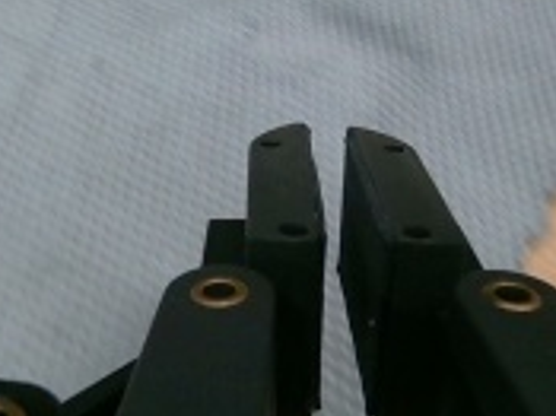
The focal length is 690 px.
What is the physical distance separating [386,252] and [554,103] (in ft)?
0.362

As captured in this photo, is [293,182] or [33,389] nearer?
[33,389]

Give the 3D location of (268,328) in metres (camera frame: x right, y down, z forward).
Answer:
(-0.001, 0.011, 0.066)

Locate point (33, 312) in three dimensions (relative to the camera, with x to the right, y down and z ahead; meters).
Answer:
(-0.049, 0.021, 0.138)

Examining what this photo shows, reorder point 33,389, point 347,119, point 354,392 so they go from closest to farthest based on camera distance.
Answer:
point 33,389 < point 354,392 < point 347,119

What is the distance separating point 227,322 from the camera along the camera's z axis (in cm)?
6.7

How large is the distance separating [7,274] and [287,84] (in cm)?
7.8

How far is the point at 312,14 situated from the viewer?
18.2 centimetres

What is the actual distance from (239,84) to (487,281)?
0.108 m

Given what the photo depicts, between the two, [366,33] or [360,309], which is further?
[366,33]

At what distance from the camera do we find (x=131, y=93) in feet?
0.549

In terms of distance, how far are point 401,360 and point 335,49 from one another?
112 mm

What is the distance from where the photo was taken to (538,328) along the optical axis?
66 millimetres

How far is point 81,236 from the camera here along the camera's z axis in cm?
14.7

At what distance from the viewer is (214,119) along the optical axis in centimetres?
16.4

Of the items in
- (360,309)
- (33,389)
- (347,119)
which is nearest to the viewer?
(33,389)

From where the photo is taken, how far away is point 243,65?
6.79 inches

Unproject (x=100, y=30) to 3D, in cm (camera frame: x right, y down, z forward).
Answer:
(-4.7, -4.7, 17.9)

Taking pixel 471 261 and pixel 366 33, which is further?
pixel 366 33

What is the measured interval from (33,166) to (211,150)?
0.133ft

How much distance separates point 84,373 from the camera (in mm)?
132

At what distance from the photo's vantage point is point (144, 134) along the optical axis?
16.1cm
